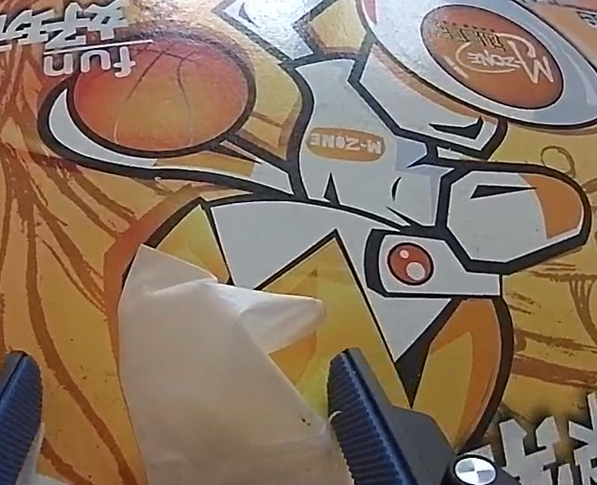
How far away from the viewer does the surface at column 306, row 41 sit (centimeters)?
18.8cm
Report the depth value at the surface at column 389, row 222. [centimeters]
15.4cm
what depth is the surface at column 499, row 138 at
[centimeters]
17.9cm
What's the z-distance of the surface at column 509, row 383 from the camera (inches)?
5.3in
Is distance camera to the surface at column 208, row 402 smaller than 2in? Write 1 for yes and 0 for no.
0
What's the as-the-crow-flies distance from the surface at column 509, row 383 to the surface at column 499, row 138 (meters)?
0.084m
